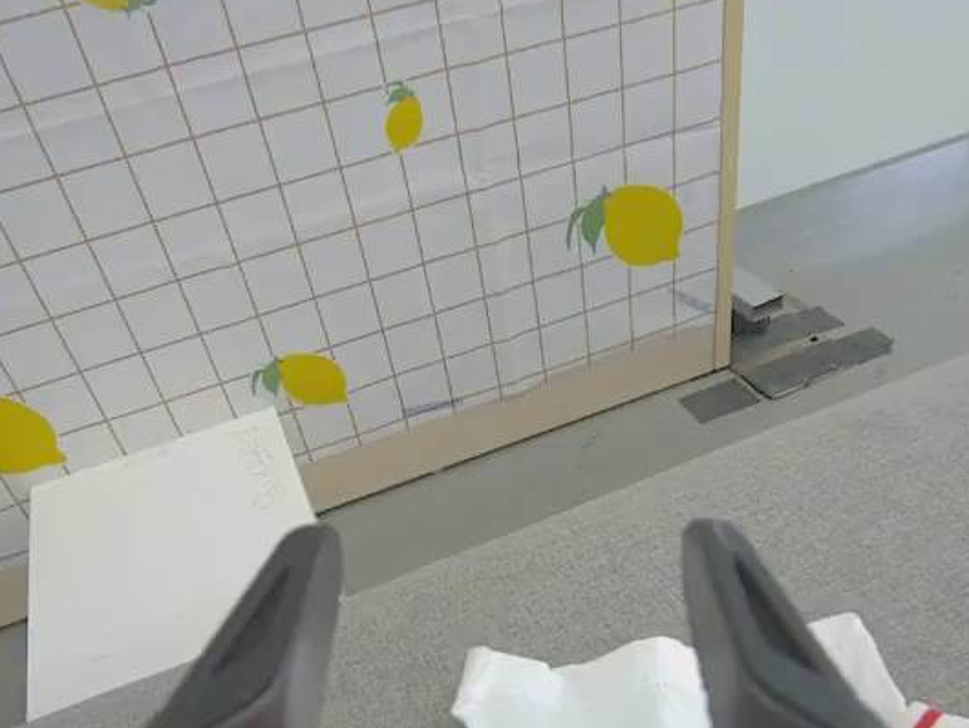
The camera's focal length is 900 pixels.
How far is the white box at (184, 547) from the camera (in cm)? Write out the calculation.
Actual size ≈ 22.1 cm
Endpoints: (30, 604), (310, 502)
Apparent size = √((310 - 30)² + (604 - 502)²) = 298 px
Depth = focal length · actual size / apparent size = 900 · 22.1 / 298 = 66.7 cm
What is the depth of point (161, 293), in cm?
71.3
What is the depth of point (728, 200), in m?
0.852
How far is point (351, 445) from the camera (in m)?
0.871
